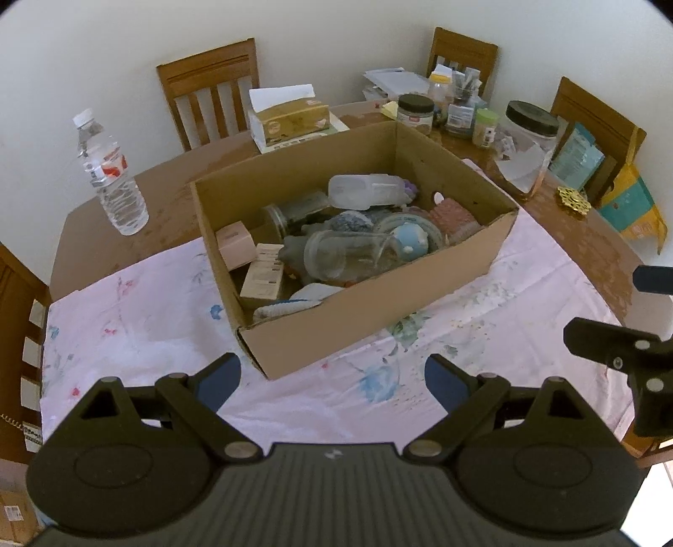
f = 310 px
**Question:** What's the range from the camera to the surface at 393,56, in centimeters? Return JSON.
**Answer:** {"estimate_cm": 115.9}

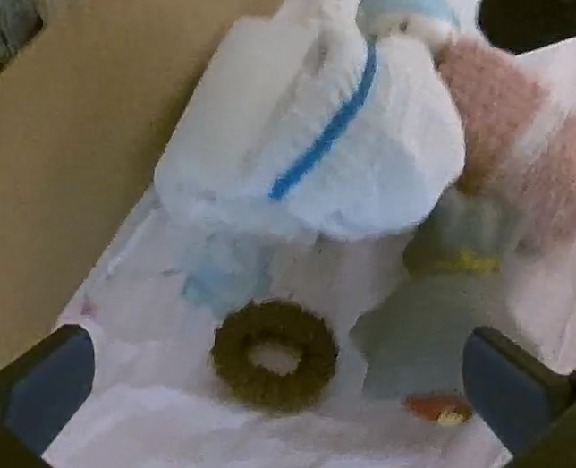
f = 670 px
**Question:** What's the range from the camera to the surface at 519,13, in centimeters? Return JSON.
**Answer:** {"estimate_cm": 14.6}

